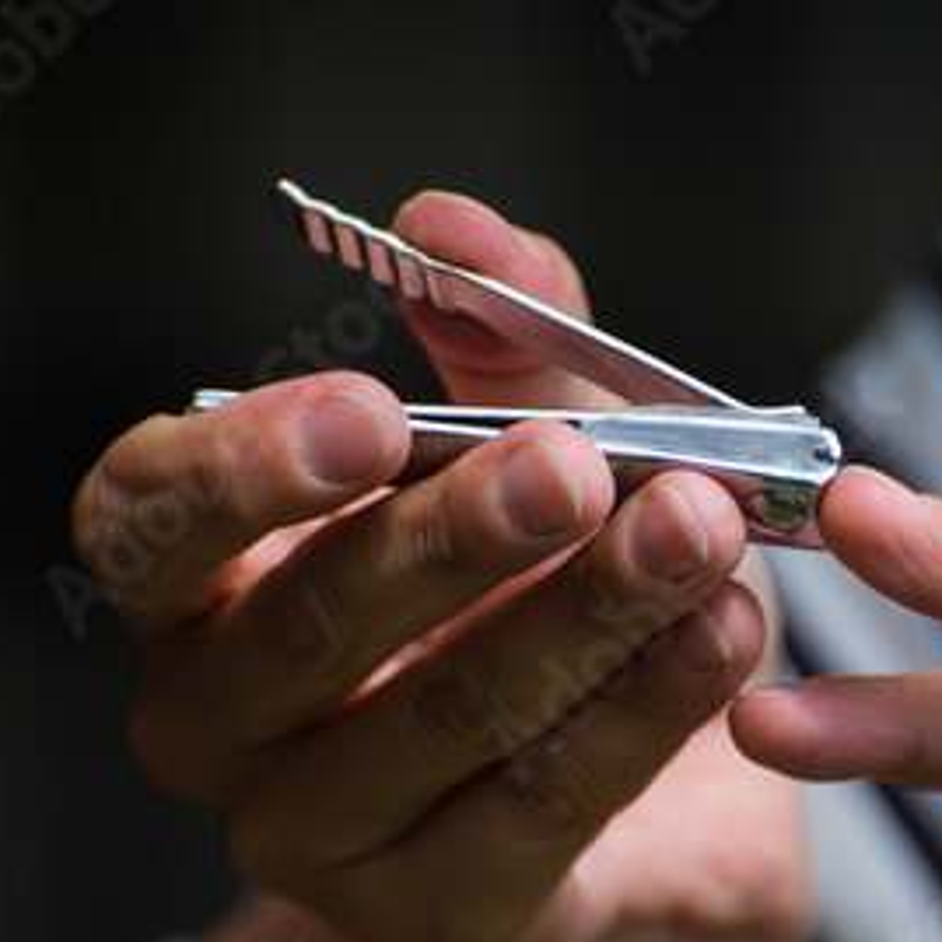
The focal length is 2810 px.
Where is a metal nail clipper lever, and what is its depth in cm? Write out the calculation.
Location: (628, 435)
Opposite edges: (278, 204), (817, 492)
Span in pixels = sqrt((817 - 278)^2 + (492 - 204)^2) = 611 px
True span: about 7.8 cm
Depth = focal length * true span / span in pixels = 2810 * 7.8 / 611 = 35.9 cm
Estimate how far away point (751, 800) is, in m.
0.464
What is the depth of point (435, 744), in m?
0.364
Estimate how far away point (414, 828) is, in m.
0.381
